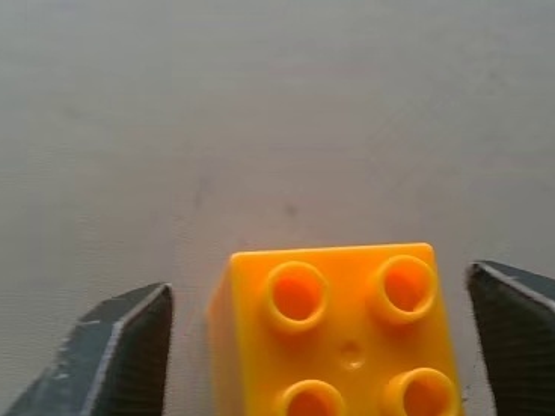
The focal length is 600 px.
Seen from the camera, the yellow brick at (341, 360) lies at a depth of 9.0 cm.
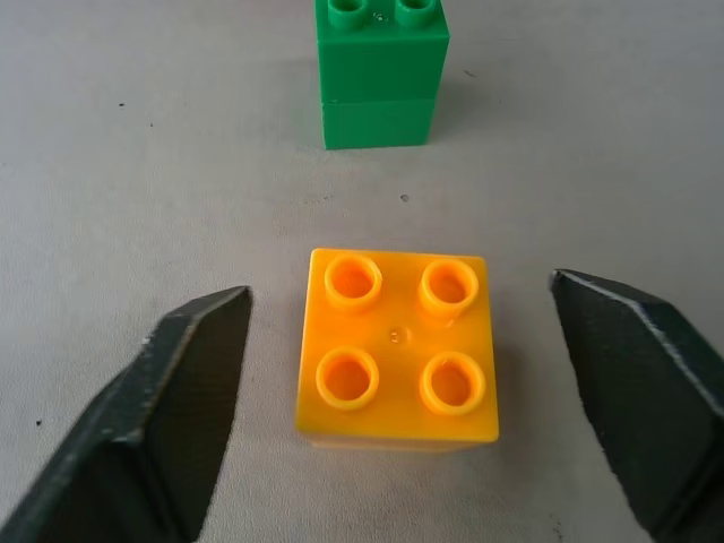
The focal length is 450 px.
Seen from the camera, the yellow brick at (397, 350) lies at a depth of 8.7 cm.
